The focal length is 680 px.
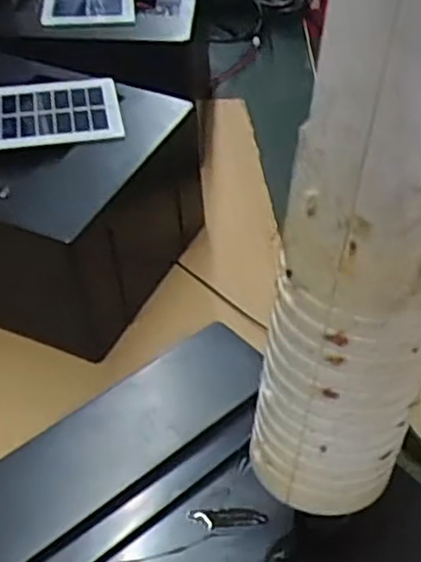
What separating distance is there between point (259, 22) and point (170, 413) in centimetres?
43.7

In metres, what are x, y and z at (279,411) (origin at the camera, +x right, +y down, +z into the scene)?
(0.016, 0.031, 0.158)

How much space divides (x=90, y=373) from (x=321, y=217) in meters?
0.223

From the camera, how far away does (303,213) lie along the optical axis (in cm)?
13.2

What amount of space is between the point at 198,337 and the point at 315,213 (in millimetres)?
127

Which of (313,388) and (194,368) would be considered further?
(194,368)

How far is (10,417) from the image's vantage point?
30.7 cm

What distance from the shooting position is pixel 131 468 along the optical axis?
208 millimetres

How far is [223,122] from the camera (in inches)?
19.56

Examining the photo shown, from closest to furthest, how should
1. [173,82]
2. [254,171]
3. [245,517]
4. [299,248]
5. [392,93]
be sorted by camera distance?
[392,93], [299,248], [245,517], [254,171], [173,82]

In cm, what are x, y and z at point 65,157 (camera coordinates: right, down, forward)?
(-6.5, -5.5, 33.1)

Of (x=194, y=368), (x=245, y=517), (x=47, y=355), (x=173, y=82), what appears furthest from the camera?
(x=173, y=82)

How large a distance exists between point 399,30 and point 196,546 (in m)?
0.152

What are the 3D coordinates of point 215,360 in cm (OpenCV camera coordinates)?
(0.2, 2.8, 24.1)

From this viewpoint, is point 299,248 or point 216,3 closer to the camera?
point 299,248

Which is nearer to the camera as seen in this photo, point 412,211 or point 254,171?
point 412,211

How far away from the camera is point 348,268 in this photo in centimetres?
12.7

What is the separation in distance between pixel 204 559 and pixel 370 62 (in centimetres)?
14.6

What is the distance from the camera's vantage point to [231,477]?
21.3 cm

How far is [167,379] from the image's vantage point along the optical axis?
0.768 feet

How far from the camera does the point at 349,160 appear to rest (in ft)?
0.388

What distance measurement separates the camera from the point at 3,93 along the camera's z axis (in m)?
0.360

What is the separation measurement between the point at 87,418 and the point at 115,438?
0.038ft
